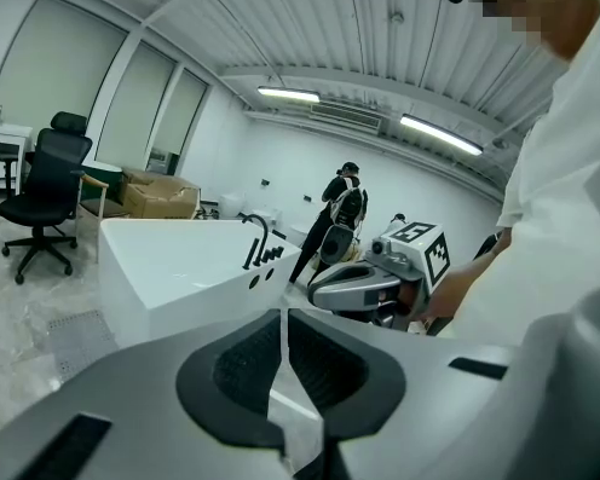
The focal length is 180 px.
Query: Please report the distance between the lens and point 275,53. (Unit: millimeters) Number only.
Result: 1846
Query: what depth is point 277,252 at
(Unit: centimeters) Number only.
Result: 132.5
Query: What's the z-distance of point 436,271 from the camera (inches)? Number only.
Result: 7.9
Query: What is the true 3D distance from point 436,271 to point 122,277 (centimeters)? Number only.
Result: 91.3
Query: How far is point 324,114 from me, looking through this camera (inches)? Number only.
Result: 109.9
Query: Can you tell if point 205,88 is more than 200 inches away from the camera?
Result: no
